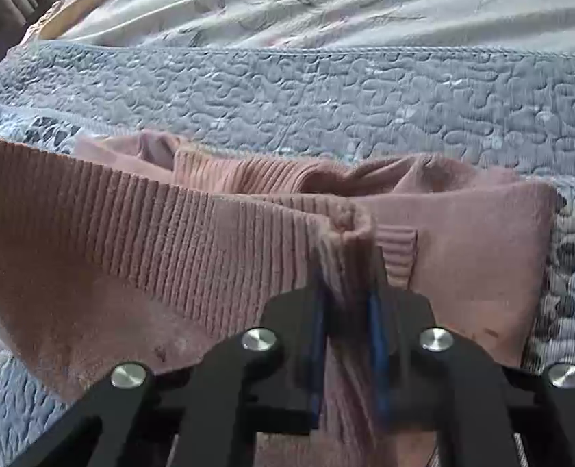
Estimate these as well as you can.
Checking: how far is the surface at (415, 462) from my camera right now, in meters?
0.225
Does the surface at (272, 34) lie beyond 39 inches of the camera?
no
